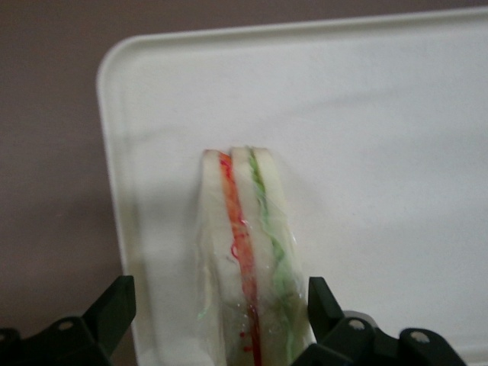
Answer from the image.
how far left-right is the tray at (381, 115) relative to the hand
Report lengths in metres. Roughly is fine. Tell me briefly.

0.11 m to the right, approximately.

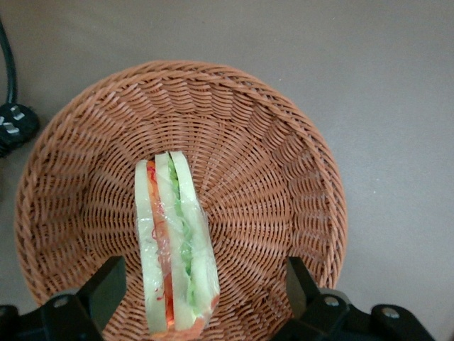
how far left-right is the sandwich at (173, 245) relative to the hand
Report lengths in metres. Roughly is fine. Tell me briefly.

0.03 m to the left, approximately.

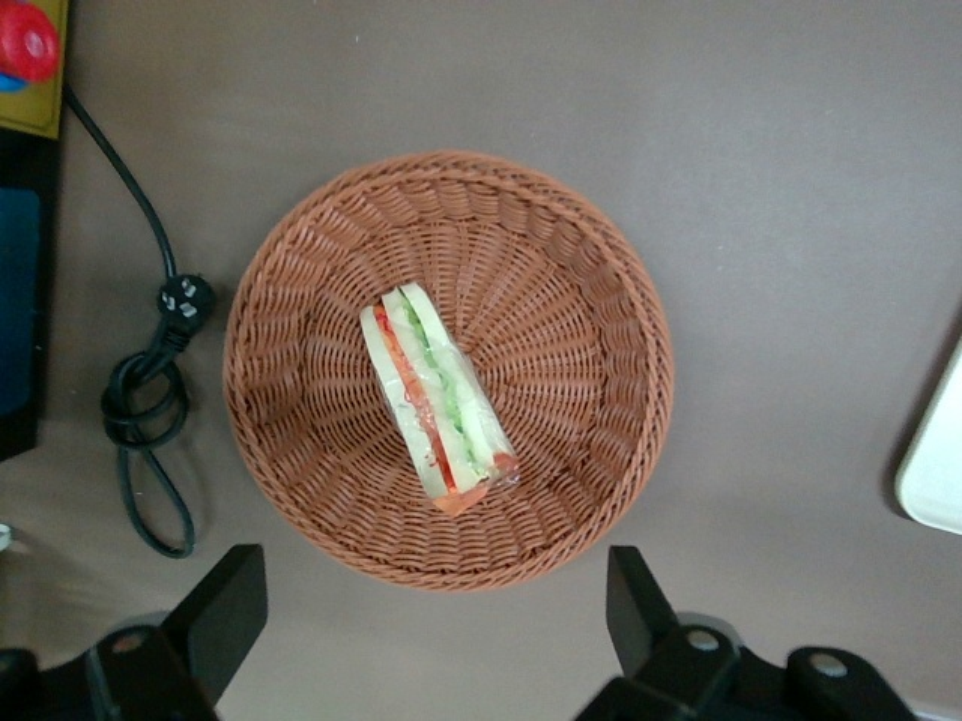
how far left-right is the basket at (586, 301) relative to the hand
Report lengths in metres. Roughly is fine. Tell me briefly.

0.08 m to the right, approximately.

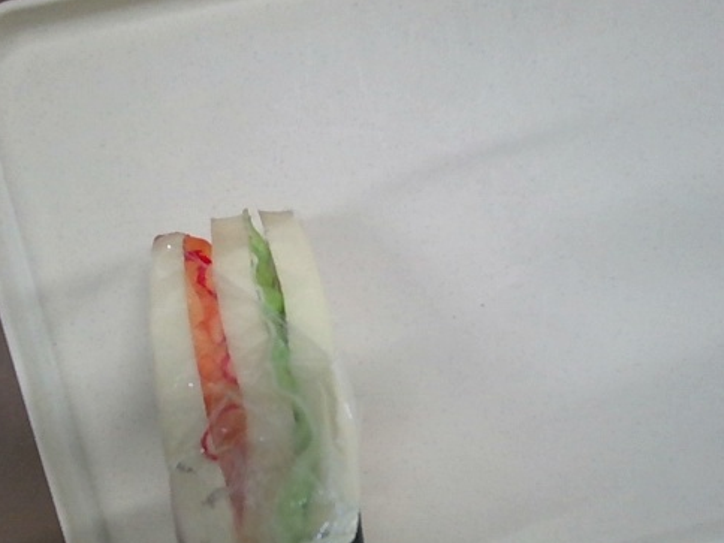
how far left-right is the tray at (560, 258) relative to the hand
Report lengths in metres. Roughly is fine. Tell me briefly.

0.10 m to the right, approximately.

